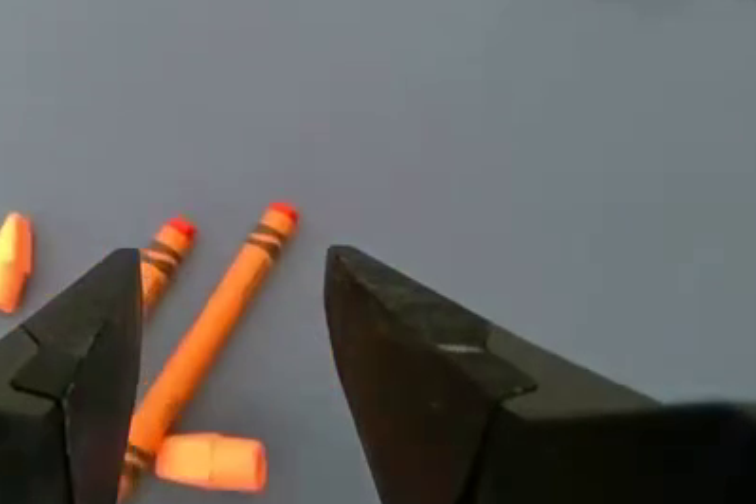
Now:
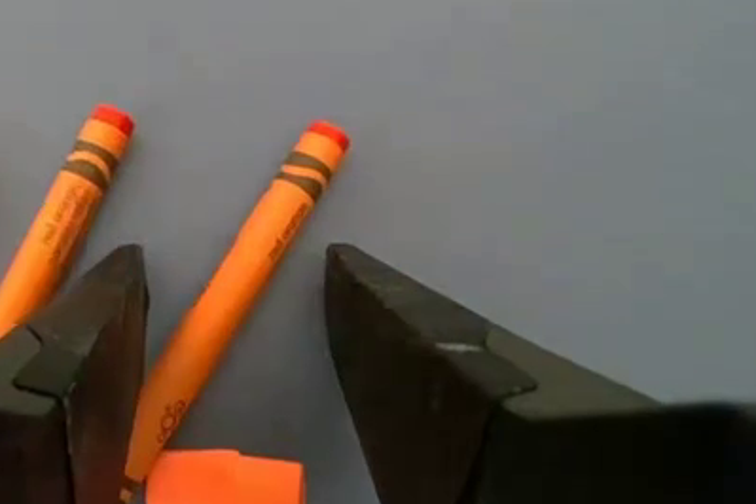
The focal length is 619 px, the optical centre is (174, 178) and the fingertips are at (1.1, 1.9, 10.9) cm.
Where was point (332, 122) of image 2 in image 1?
[286, 203]
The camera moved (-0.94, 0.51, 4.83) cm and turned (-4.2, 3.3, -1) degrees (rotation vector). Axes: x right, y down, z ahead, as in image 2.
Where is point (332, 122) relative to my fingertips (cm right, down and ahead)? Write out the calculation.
In image 1: (286, 203)
Lens distortion: small
Corrected for the turn = (286, 203) rotated by (4.2, -3.3, 1) degrees = (249, 159)
Disparity in x = 249 - 332 = -83 px
Pixels from centre = 249 - 174 = 75 px
Depth = (focal length · move right - pixels from centre · move ahead) / disparity = (619 · (-0.94) - 75 · 4.83) / (-83) = (-581.86 - 362.25) / (-83) = -944.11 / (-83) = 11.4 cm
Right of the camera = (x - centre x) · depth / focal length = (332 - 174) · 11.4 / 619 = 2.9 cm
Down from the camera = (y - centre y) · depth / focal length = (122 - 178) · 11.4 / 619 = -1.0 cm
Offset = (right, down, depth) - fingertips = (2.9, -1.0, 11.4) - (1.1, 1.9, 10.9) = (1.8, -2.9, 0.5) cm
Between the fingers? no
